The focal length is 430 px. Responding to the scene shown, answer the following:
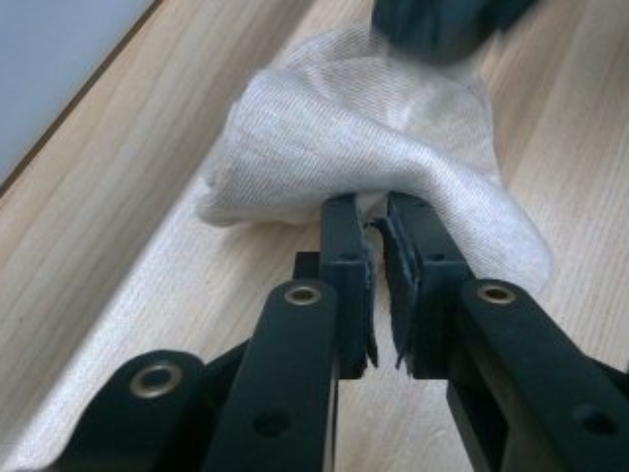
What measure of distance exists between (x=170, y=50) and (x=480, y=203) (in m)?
0.118

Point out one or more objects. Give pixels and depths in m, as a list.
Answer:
- fabric (368, 148): 0.085 m

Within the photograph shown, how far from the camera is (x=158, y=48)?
14.8 cm

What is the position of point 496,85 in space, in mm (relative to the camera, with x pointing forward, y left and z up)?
(154, -68, 56)

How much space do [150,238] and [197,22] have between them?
0.080m

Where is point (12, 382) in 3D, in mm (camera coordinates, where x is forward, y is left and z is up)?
(118, 80, -39)

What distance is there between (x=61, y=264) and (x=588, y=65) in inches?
7.79

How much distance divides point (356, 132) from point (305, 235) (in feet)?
0.175

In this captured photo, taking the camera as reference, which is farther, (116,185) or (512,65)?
(512,65)

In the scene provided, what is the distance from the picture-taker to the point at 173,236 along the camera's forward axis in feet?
0.430

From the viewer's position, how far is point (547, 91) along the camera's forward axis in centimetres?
15.4

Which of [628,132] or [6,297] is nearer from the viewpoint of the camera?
[6,297]

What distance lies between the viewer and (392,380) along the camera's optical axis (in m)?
0.124

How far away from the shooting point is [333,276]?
7.5 centimetres

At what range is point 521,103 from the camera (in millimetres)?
152

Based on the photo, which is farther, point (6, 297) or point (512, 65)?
point (512, 65)

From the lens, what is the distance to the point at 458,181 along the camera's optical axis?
8.8cm

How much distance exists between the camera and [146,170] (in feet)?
0.447
